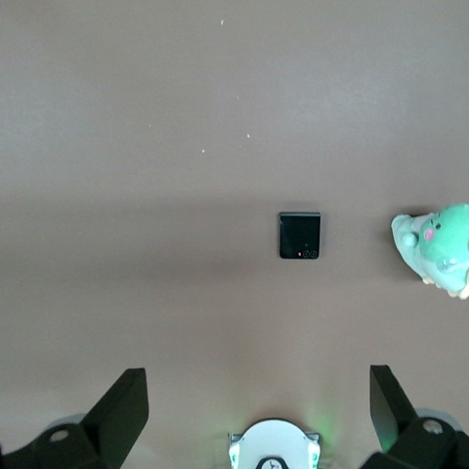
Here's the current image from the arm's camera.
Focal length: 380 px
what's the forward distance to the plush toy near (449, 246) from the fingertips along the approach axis 34.3 centimetres.
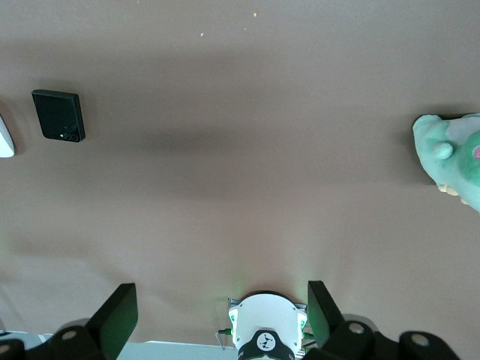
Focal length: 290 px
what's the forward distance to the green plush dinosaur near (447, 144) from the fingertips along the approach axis 21.5 centimetres.
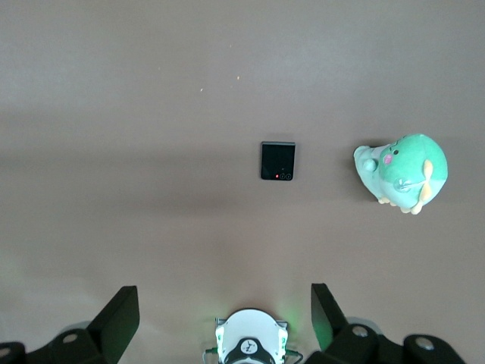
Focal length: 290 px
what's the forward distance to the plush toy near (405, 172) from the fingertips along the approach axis 30.6 centimetres.
